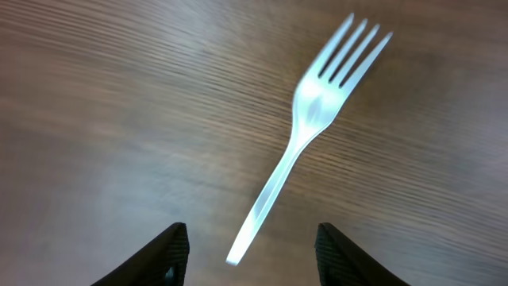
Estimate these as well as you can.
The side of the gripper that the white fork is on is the right.
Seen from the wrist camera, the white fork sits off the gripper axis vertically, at 3.2cm up.
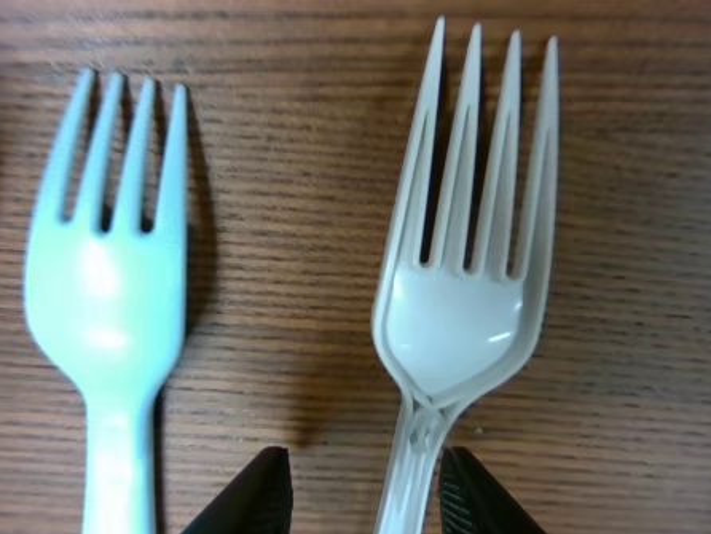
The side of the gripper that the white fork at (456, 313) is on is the right.
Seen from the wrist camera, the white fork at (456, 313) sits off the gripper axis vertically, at 3.1cm up.
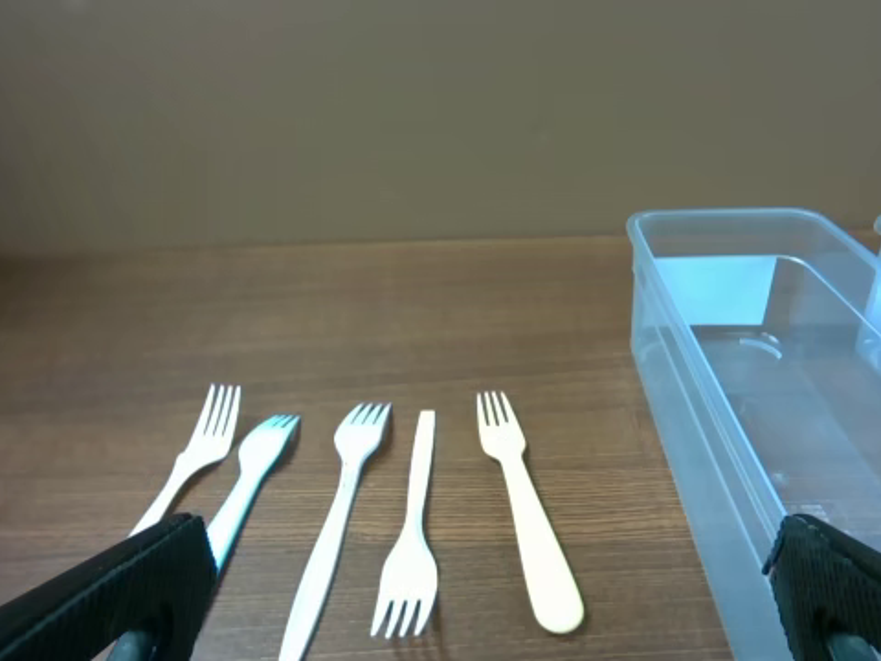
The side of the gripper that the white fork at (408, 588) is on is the left.
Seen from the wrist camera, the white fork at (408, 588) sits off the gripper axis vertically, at 15.6cm down.
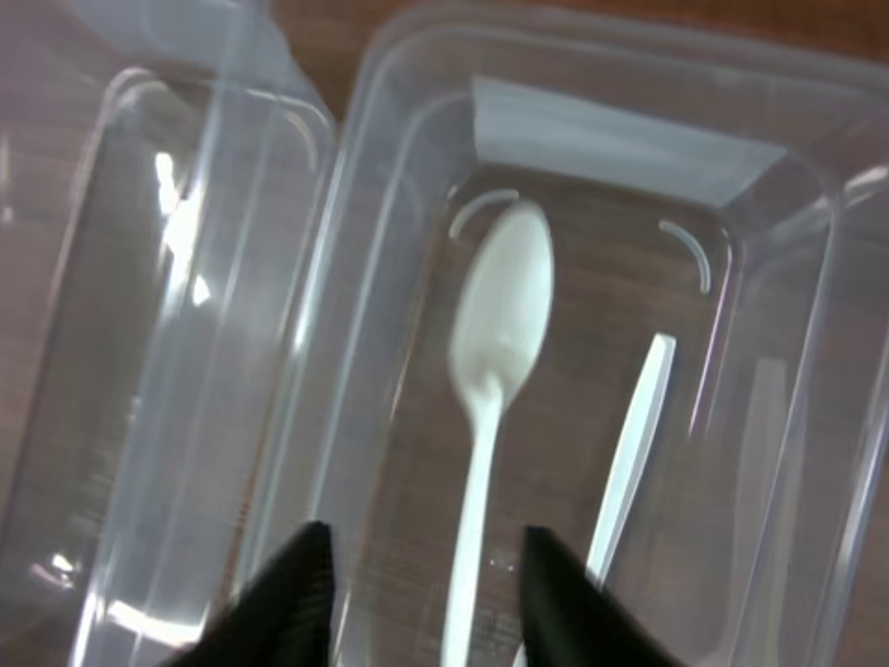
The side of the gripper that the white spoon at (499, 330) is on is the right.
